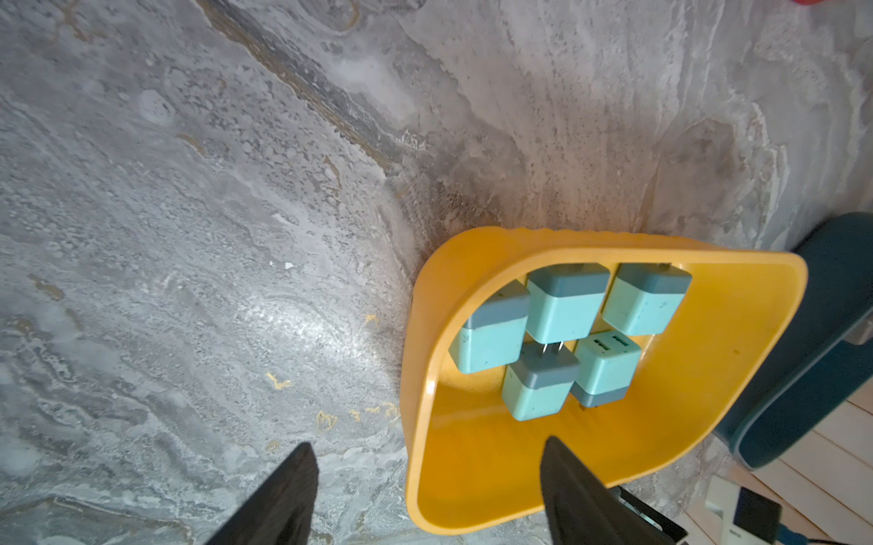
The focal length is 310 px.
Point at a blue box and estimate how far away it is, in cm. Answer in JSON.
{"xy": [486, 345], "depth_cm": 16.8}
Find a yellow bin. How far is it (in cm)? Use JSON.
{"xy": [474, 451], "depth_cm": 20.6}
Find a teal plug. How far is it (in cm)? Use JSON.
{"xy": [607, 353], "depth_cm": 21.3}
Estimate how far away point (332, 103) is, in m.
0.125
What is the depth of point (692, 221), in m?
0.222
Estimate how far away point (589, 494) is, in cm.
7.0
